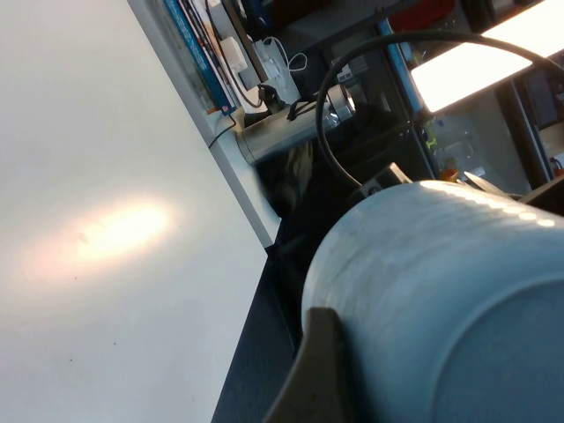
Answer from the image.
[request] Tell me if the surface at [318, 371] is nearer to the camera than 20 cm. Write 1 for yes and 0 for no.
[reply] 1
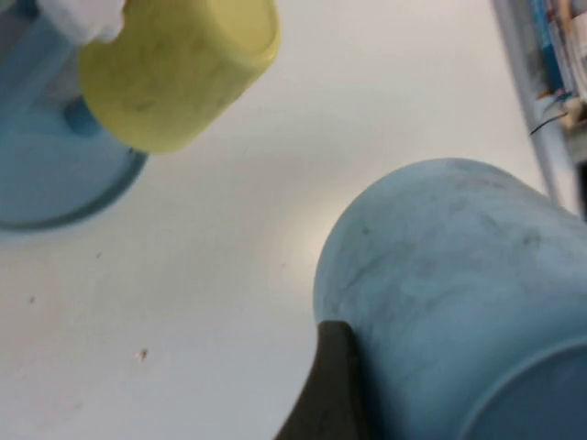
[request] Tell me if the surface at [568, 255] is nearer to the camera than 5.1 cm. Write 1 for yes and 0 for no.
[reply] 0
